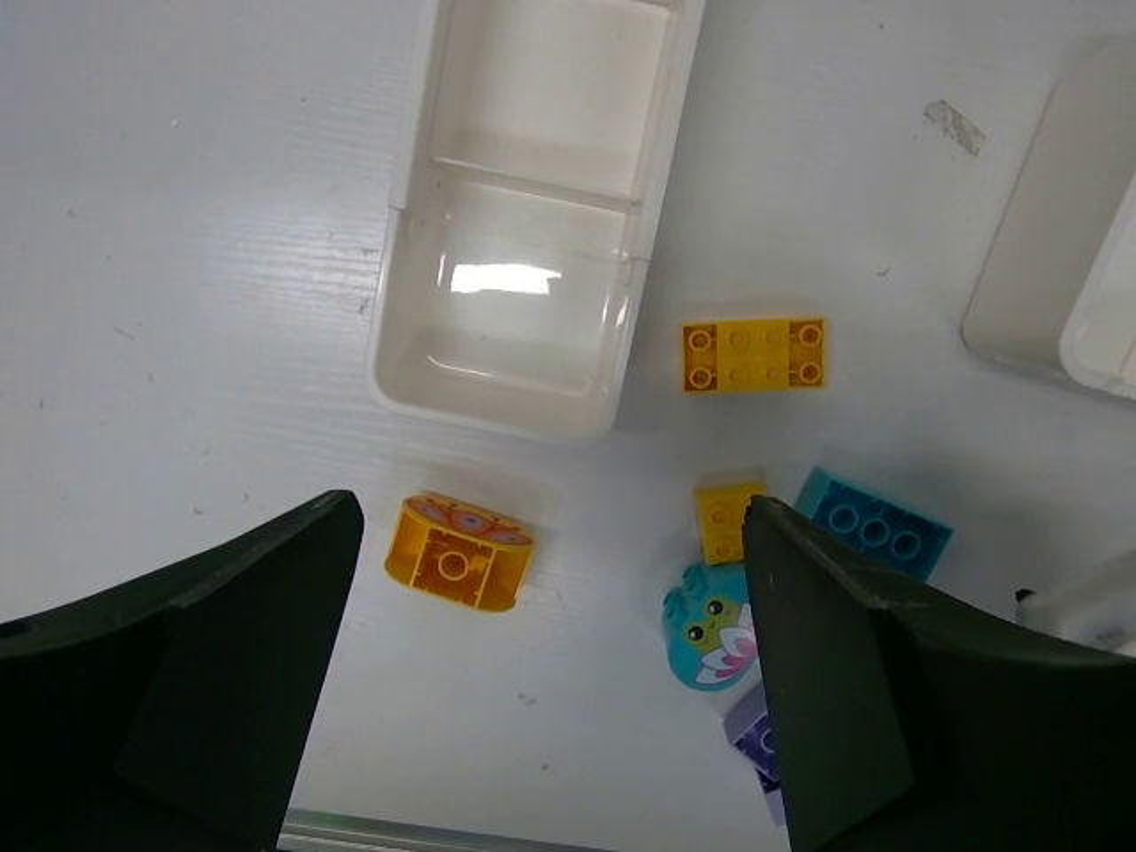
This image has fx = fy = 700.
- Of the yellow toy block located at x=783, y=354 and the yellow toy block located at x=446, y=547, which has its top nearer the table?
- the yellow toy block located at x=783, y=354
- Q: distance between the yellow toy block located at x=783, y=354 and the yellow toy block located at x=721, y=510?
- ~7.4 cm
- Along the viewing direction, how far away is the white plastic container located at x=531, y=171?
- ~30.4 cm
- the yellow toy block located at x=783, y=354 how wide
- ~3.0 cm
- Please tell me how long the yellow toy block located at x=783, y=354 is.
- ~6.1 cm
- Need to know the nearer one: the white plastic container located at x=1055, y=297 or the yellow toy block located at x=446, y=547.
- the white plastic container
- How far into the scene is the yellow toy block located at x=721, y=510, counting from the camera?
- ~31.4 cm
